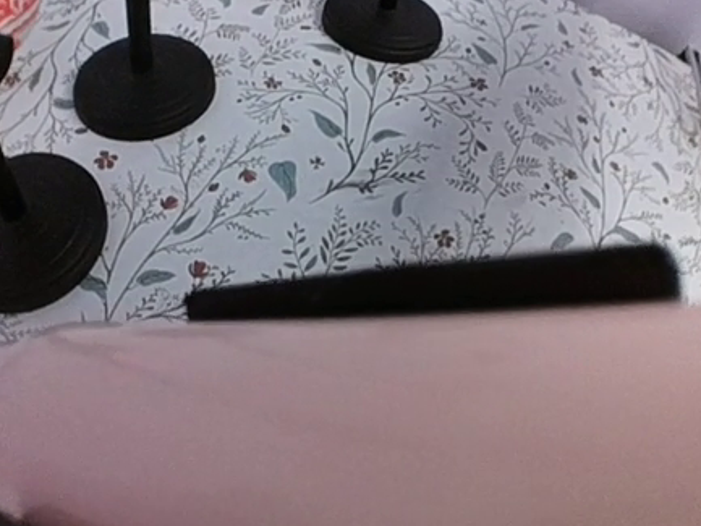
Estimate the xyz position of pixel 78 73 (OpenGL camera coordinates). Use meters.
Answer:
(-0.208, 0.142, -0.369)

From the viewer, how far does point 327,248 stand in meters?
0.344

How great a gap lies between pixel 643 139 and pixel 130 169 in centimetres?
45.4

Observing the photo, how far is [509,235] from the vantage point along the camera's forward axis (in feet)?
1.237

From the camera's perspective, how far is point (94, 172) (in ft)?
1.123

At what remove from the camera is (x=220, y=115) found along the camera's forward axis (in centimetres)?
38.7

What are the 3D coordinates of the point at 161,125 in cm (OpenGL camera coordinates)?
(-13.3, 9.5, -36.2)

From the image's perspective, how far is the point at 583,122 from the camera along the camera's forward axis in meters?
0.468

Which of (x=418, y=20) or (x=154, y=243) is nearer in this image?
(x=154, y=243)

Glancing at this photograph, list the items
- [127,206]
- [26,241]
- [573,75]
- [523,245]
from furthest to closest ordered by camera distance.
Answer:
1. [573,75]
2. [523,245]
3. [127,206]
4. [26,241]

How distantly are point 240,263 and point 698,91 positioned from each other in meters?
0.585

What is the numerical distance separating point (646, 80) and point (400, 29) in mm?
303

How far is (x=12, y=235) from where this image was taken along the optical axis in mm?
288

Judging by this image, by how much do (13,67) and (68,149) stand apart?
12.1cm

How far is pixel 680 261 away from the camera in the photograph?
400 millimetres

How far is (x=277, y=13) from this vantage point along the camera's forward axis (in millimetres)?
466

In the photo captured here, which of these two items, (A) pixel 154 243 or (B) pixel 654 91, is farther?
(B) pixel 654 91

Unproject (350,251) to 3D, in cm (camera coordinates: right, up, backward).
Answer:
(0.0, 0.7, -34.7)

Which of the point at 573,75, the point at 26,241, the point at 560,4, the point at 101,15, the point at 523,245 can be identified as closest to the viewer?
the point at 26,241

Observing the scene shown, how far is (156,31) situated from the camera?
1.400 feet

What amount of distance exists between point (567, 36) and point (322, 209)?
388 millimetres

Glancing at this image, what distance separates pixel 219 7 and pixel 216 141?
0.566ft

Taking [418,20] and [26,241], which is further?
[418,20]
